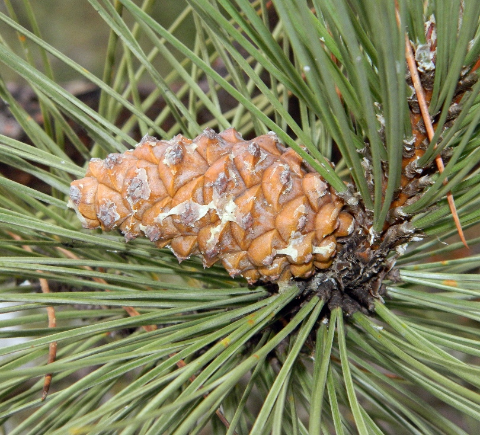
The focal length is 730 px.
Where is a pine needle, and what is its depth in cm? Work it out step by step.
Pixel: (428, 126)
Edges: (396, 10), (466, 247)
Size in pixels = sqrt((466 - 396)^2 + (247 - 10)^2) = 247 px
Physical size ≈ 6.6 cm
Depth = focal length * physical size / size in pixels = 730 * 6.6 / 247 = 19.5 cm
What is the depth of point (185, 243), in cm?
21.9
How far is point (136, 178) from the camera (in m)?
0.212
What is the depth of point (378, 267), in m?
0.224
